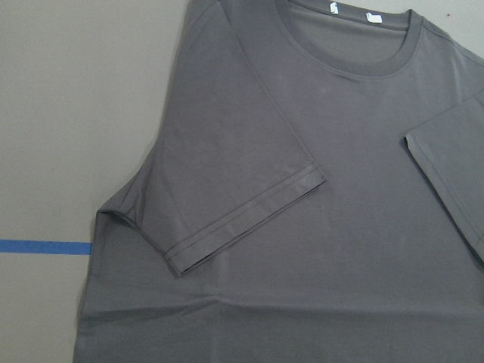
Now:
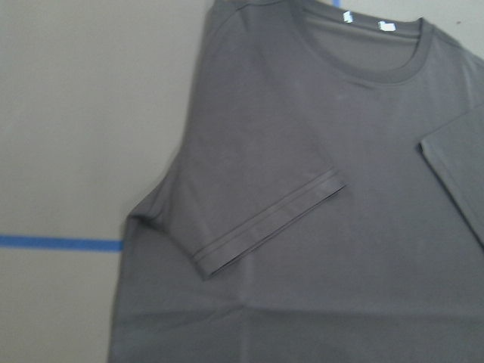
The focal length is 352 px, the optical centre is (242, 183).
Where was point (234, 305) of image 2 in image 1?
[207, 302]
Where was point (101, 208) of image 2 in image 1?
[71, 202]
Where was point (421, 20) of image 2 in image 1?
[410, 11]
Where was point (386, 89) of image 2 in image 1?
[372, 82]
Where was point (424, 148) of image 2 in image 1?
[409, 143]
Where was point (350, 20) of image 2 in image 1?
[336, 11]
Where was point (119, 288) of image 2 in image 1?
[88, 285]
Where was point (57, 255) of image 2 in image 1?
[24, 251]
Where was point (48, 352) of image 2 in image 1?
[13, 350]
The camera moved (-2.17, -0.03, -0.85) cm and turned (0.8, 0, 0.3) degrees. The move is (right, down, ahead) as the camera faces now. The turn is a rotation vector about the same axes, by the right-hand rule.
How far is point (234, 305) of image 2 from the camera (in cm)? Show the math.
Same point in image 1: (207, 302)
Lens distortion: small
Without the rotation = (207, 302) rotated by (-0.8, 0, -0.3) degrees = (207, 308)
Shift in x = 207 - 234 = -27 px
Pixels from centre = 207 - 242 = -35 px
Depth = (focal length × move right - pixels from centre × move ahead) / shift = (352 × (-2.17) - (-35) × (-0.85)) / (-27) = (-763.84 - 29.75) / (-27) = -793.59 / (-27) = 29.4 cm
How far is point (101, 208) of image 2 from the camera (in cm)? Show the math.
Same point in image 1: (71, 202)
Lens distortion: small
Without the rotation = (71, 202) rotated by (-0.8, 0, -0.3) degrees = (71, 208)
Shift in x = 71 - 101 = -30 px
Pixels from centre = 71 - 242 = -171 px
Depth = (focal length × move right - pixels from centre × move ahead) / shift = (352 × (-2.17) - (-171) × (-0.85)) / (-30) = (-763.84 - 145.35) / (-30) = -909.19 / (-30) = 30.3 cm
